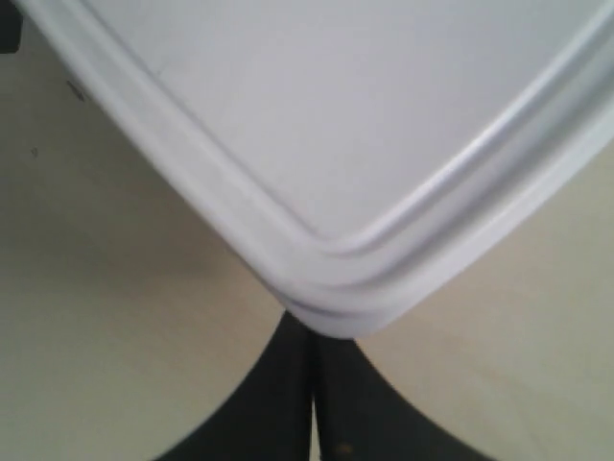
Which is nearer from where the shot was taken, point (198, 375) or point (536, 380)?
point (536, 380)

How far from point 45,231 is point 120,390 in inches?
3.16

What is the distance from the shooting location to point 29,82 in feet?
0.766

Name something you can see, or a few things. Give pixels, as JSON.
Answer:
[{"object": "container", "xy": [336, 115]}]

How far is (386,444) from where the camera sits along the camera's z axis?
6.3cm

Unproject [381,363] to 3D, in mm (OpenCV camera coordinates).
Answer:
(26, 52, 162)

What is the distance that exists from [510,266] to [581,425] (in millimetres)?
50

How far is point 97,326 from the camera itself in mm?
202

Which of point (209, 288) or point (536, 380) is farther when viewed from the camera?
point (209, 288)

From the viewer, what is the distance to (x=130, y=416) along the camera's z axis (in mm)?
191

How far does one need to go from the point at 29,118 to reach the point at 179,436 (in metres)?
0.163

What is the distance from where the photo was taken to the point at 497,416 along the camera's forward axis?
149 mm

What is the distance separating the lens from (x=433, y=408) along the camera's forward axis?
0.155m

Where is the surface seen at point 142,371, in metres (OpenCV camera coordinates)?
(-0.066, 0.064, 0.192)

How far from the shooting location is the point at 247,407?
0.246 feet

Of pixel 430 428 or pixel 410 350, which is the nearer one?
pixel 430 428

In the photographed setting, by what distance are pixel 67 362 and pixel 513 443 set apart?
6.91 inches

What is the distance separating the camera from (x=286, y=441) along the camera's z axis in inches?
2.54
